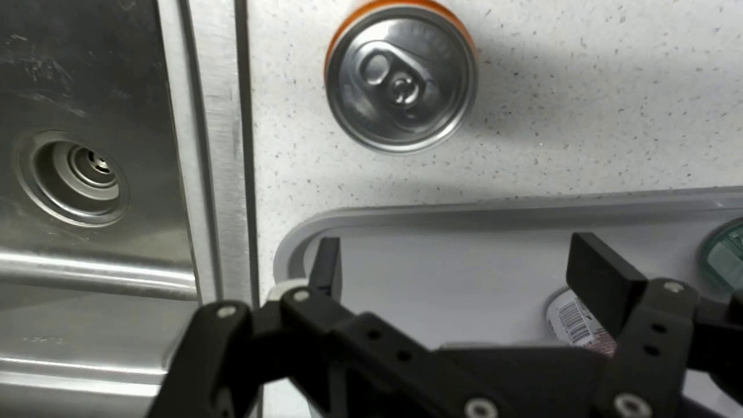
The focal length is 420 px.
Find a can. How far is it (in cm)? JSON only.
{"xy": [401, 58], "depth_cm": 14.5}
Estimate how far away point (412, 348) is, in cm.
8.6
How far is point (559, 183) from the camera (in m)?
0.288
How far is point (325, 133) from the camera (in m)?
0.272
